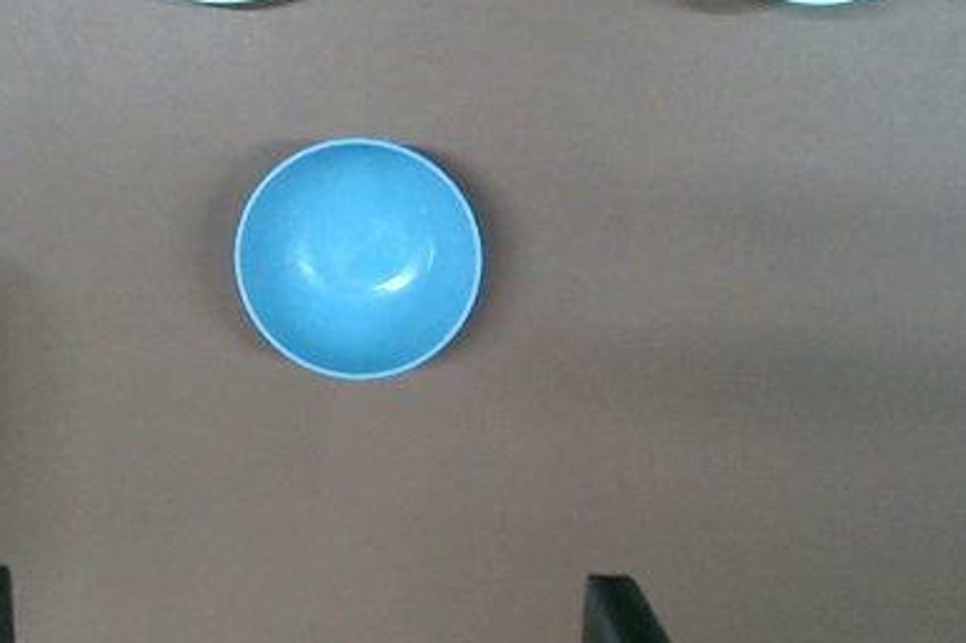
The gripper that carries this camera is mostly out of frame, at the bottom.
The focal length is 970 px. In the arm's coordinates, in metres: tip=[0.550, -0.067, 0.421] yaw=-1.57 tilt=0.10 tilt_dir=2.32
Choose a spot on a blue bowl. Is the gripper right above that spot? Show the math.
Blue bowl: at (356, 236)
Where the gripper would land: (394, 257)
Gap right in the image ≈ -0.022 m
Gap up in the image ≈ 0.013 m
Image right, in the arm's axes = (cos(yaw), sin(yaw)) = (cos(-1.57), sin(-1.57)) = (0.001, -1.000)
Image up, in the arm's axes = (-sin(yaw), cos(yaw)) = (1.000, 0.001)
Move = gap right × image right + gap up × image up = -0.022 × (0.001, -1.000) + 0.013 × (1.000, 0.001) = (0.013, 0.022) m
Target = tip + move = (0.550, -0.067) + (0.013, 0.022) = (0.563, -0.045) m
Distance to move = √(0.013² + 0.022²) = 0.026 m
Lined up (within 0.02 m)? 0.026 ≥ 0.02, so no
